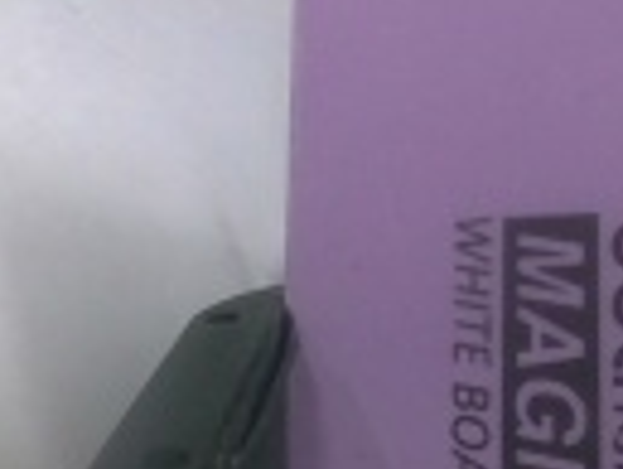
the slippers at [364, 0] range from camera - Not visible.
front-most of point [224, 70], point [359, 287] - Point [359, 287].
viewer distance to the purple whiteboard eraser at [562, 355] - 7.8 centimetres.
